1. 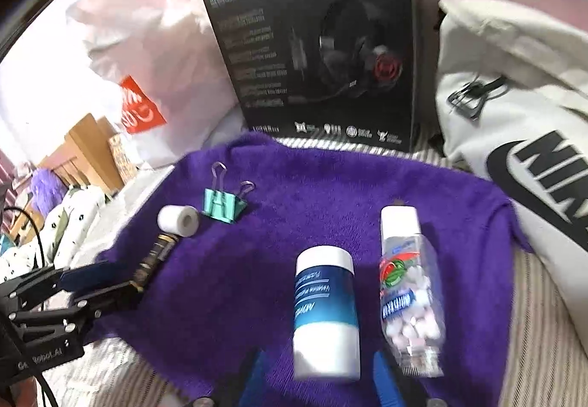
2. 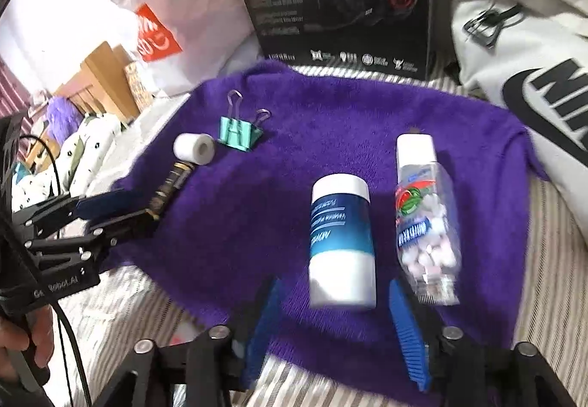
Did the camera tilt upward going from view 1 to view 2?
no
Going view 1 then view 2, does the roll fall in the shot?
no
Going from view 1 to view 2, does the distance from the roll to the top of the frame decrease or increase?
decrease
